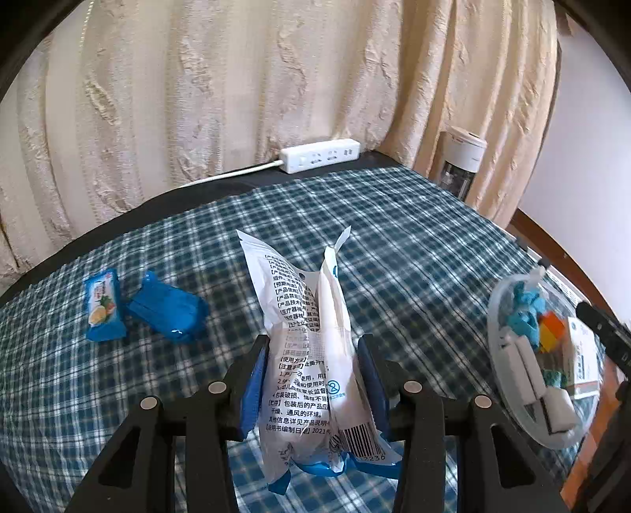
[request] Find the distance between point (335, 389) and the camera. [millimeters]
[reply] It's 90 mm away.
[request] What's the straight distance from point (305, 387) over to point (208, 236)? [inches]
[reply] Roughly 10.6 in.
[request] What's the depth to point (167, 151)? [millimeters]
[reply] It's about 306 mm away.
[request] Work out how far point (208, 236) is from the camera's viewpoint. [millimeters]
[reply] 297 mm from the camera.
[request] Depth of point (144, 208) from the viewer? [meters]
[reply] Maybe 0.337 m.
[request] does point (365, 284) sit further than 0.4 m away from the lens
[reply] No
